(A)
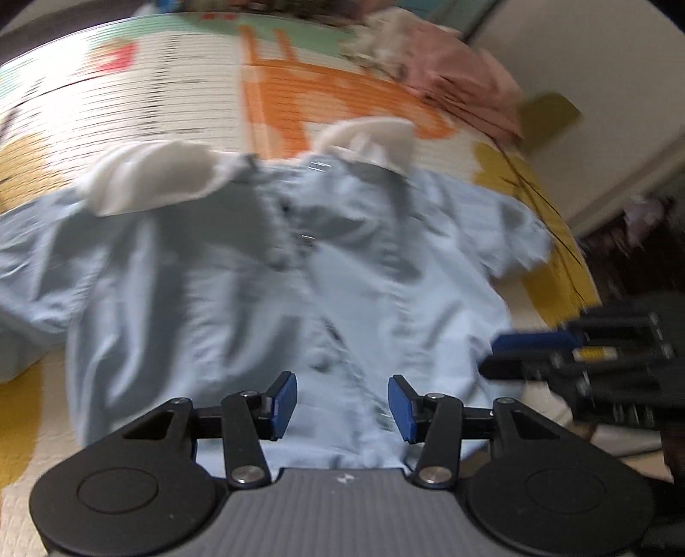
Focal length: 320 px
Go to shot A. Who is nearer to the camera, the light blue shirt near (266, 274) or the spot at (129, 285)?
the spot at (129, 285)
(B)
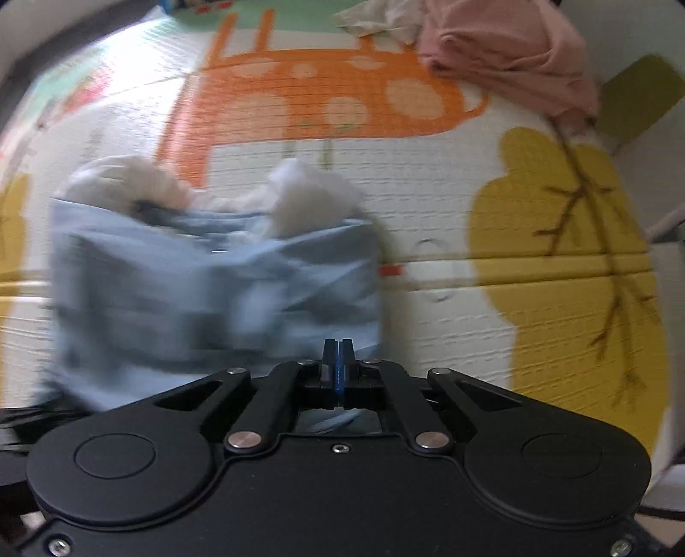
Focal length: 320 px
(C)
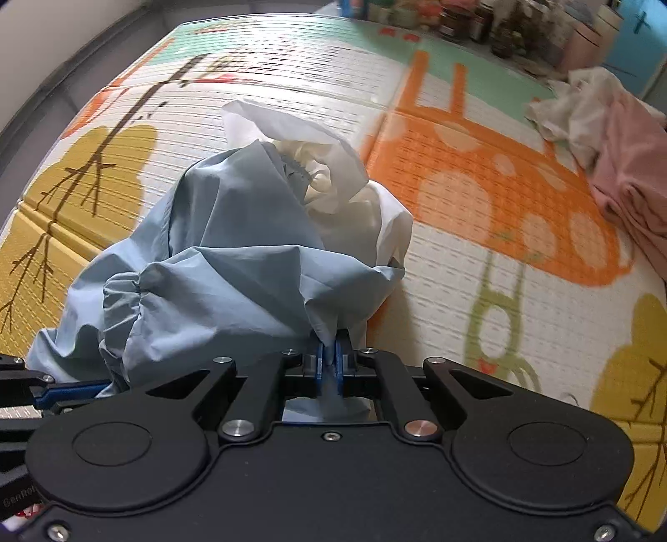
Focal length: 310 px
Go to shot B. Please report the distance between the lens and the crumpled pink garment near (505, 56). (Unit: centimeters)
27.8cm
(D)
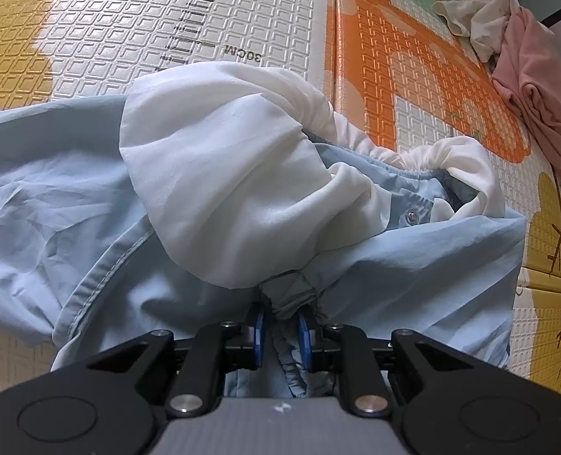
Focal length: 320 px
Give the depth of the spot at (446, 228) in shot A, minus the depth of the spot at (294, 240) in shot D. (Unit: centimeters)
17.6cm
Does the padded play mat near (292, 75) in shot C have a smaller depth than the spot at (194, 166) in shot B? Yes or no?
no
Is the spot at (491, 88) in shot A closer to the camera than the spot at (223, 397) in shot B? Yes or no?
no
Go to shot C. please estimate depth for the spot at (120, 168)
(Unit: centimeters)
30.5cm
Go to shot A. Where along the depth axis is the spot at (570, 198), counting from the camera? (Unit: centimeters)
141.3cm
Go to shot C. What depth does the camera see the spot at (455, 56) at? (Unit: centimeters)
42.4cm
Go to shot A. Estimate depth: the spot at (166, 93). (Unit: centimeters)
27.9cm
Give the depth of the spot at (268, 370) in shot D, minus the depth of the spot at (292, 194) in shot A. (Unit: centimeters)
-12.8cm
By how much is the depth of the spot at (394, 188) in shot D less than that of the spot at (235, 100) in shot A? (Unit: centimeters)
13.2cm
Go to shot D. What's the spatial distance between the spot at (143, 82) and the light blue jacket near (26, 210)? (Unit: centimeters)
7.9cm
